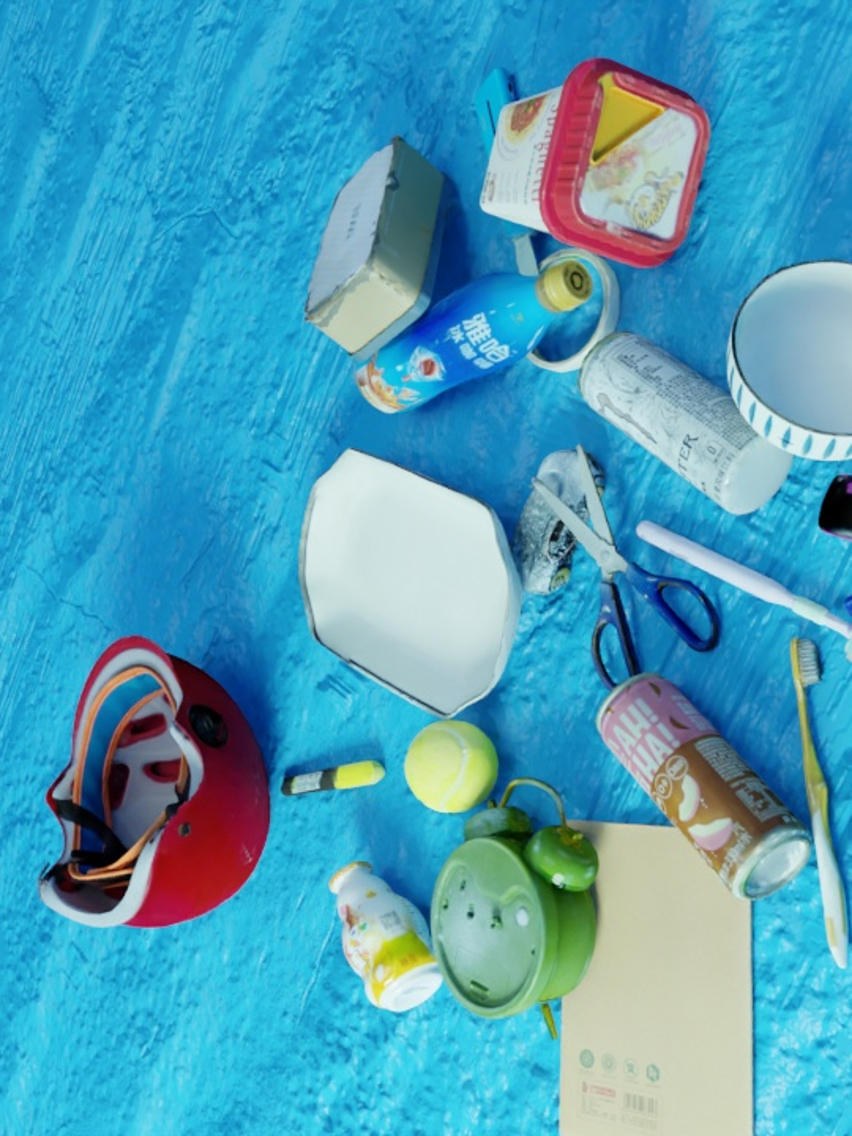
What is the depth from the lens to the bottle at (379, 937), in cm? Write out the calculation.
Edges: (358, 861), (406, 1012)
Real span across the view ≈ 11.5 cm
Apparent span = √((406 - 358)² + (1012 - 861)²) = 158 px
Focal length ≈ 1450 px
Depth = focal length · real span / apparent span = 1450 · 11.5 / 158 = 105.5 cm
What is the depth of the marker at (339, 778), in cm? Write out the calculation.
Edges: (281, 787), (385, 770)
Real span across the view ≈ 8.4 cm
Apparent span = √((385 - 281)² + (787 - 770)²) = 105 px
Depth = focal length · real span / apparent span = 1450 · 8.4 / 105 = 116.0 cm
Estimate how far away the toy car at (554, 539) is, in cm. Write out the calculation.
Edges: (580, 446), (524, 591)
Real span across the view ≈ 10.7 cm
Apparent span = √((580 - 524)² + (591 - 446)²) = 155 px
Depth = focal length · real span / apparent span = 1450 · 10.7 / 155 = 100.1 cm
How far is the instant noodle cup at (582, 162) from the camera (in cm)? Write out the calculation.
Edges: (495, 114), (699, 187)
Real span across the view ≈ 14.4 cm
Apparent span = √((699 - 495)² + (187 - 114)²) = 217 px
Depth = focal length · real span / apparent span = 1450 · 14.4 / 217 = 96.2 cm
